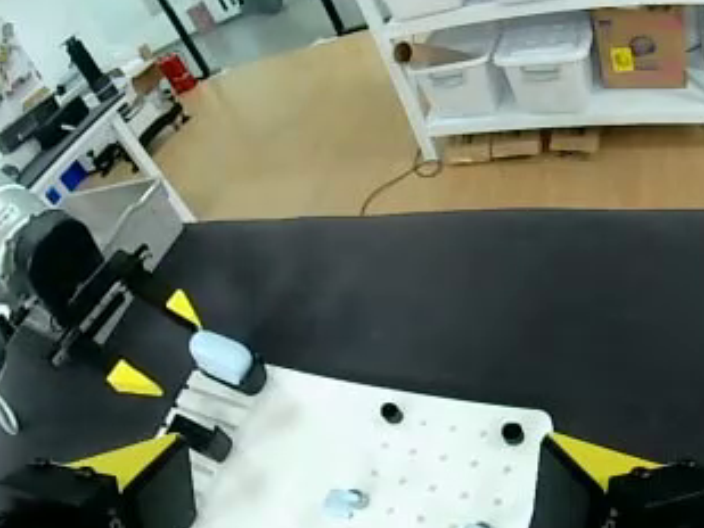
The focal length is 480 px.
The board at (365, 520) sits 26 cm from the camera.
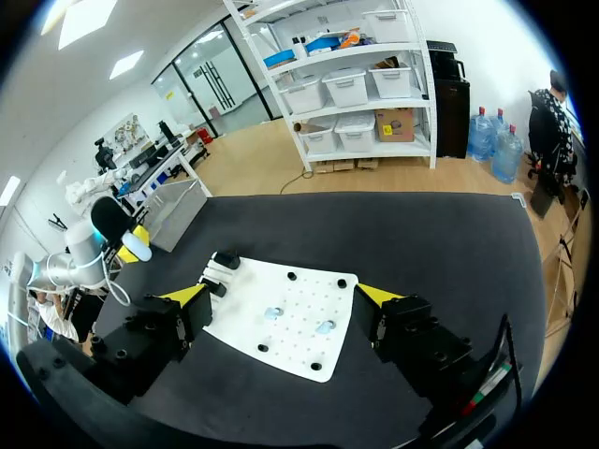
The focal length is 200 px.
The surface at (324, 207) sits 39 cm from the camera.
